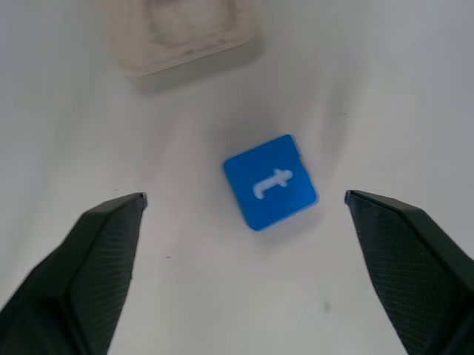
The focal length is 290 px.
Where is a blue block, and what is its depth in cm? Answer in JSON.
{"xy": [269, 177], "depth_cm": 12.8}
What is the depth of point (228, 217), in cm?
13.2
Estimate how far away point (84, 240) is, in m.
0.065
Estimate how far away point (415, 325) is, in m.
0.066
